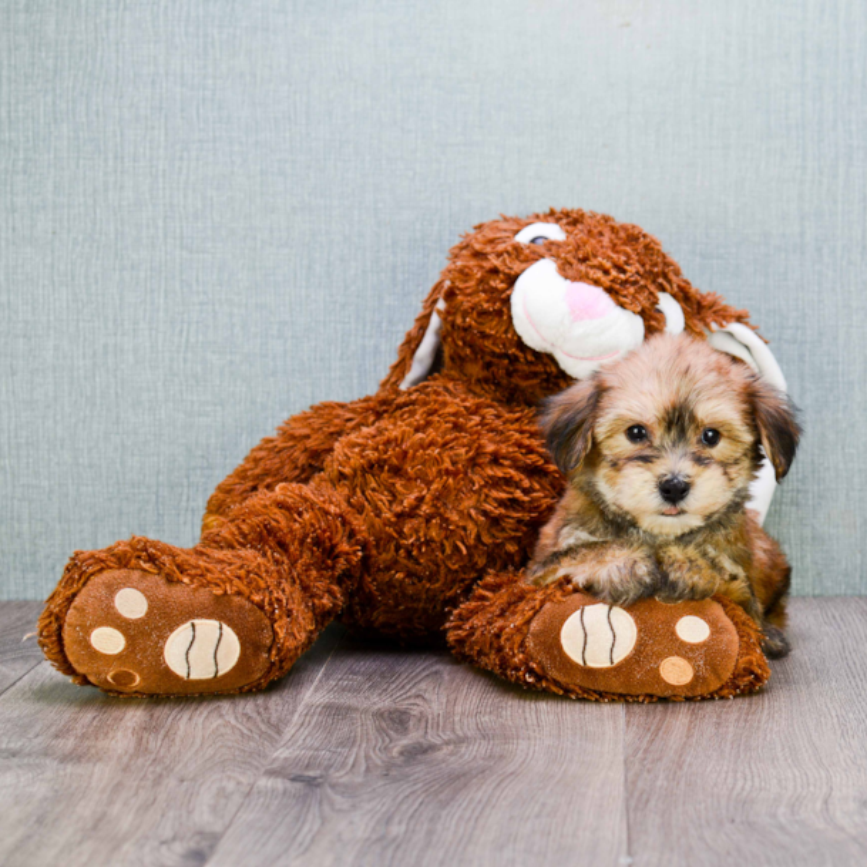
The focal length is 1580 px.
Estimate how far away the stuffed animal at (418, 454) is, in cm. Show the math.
Edges: (38, 630), (760, 630)
Physical span ~ 38.4 cm
Span in pixels = 760 - 38 = 722 px
Depth = focal length * physical span / span in pixels = 1580 * 38.4 / 722 = 84.0 cm
